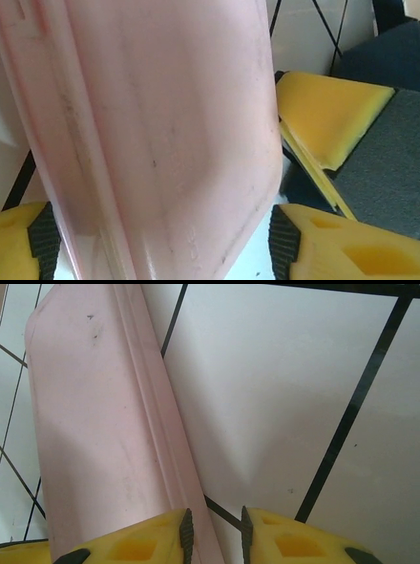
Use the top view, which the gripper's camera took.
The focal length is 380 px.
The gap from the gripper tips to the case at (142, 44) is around 0.04 m.
